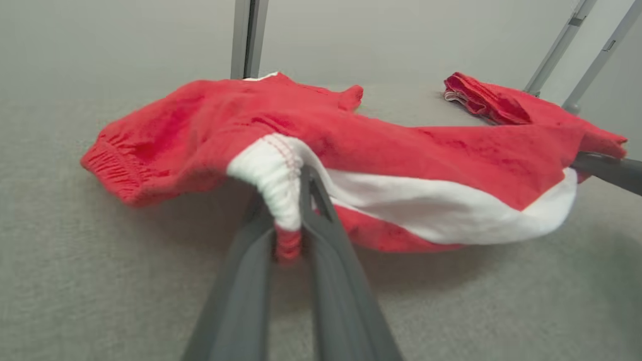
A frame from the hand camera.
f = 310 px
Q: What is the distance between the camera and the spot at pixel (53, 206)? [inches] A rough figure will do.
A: 7 inches
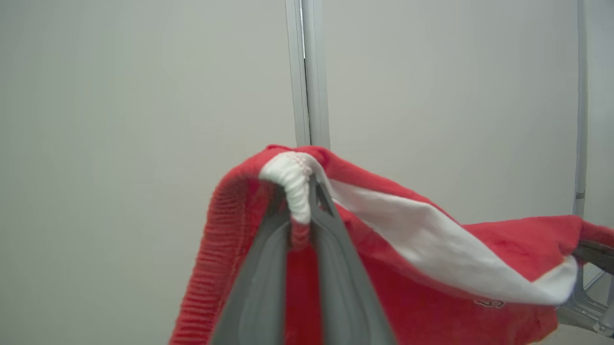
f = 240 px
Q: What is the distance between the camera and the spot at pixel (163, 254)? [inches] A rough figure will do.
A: 18 inches
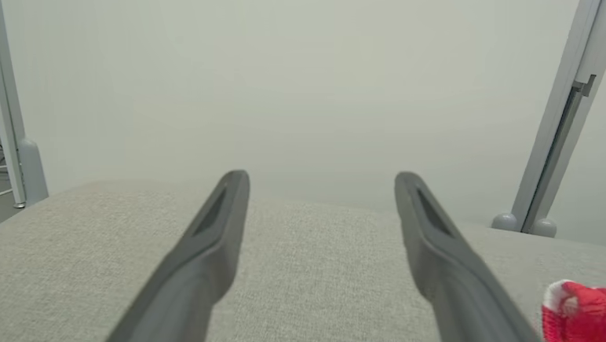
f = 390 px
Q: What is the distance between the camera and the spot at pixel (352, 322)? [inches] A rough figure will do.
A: 11 inches
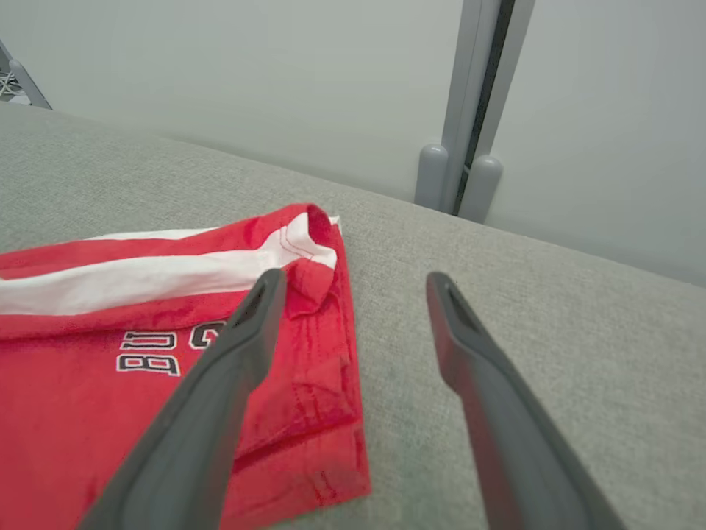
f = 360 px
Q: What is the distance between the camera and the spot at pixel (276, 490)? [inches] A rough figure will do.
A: 5 inches
